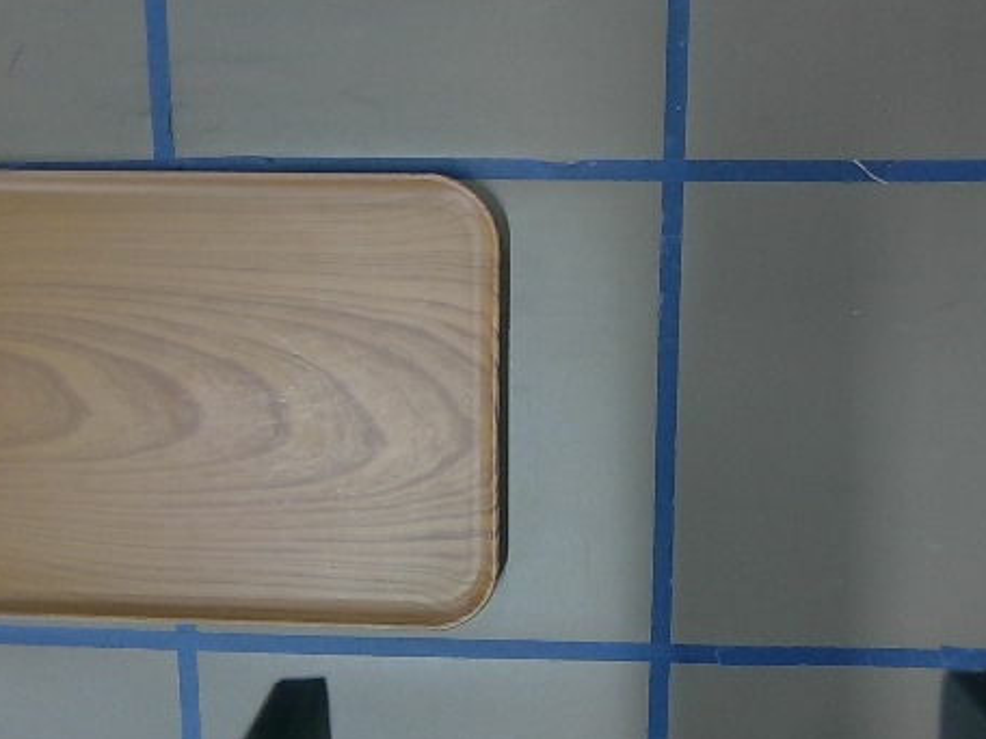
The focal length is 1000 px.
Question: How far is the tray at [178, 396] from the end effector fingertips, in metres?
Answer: 0.389 m.

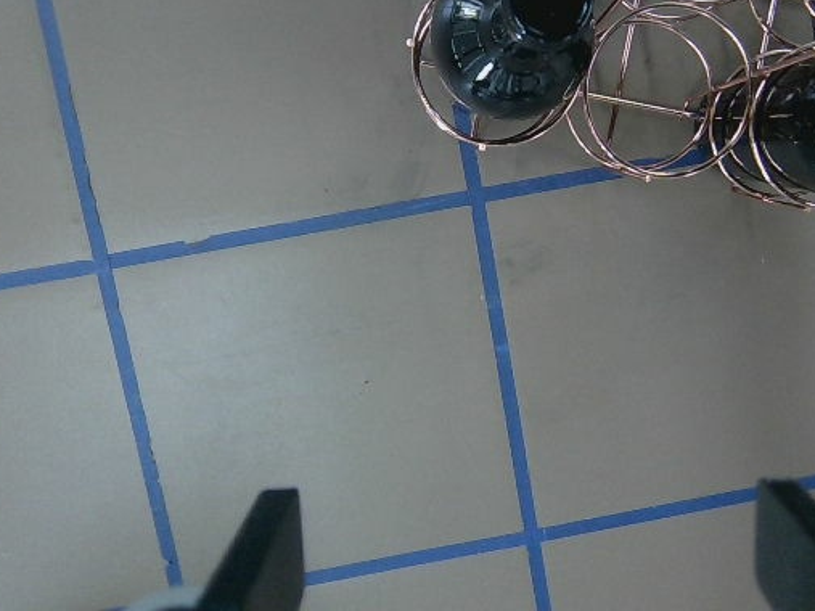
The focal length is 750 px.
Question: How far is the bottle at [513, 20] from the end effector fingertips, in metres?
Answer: 0.136 m.

